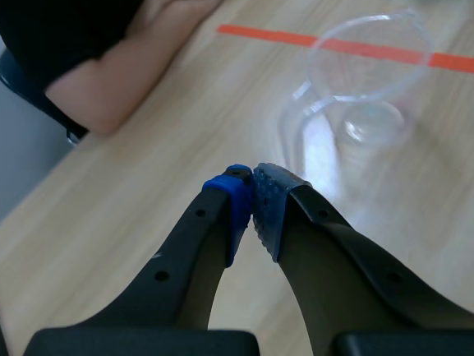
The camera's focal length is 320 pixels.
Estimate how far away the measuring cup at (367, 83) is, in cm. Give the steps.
Physical size ≈ 15.5 cm
Opposite edges: (284, 111), (428, 63)
Size in pixels = sqrt((428 - 284)^2 + (111 - 63)^2) = 152 px
Distance = focal length * physical size / size in pixels = 320 * 15.5 / 152 = 32.6 cm
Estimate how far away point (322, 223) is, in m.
0.074
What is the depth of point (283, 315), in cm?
25.3
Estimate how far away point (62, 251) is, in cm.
38.4
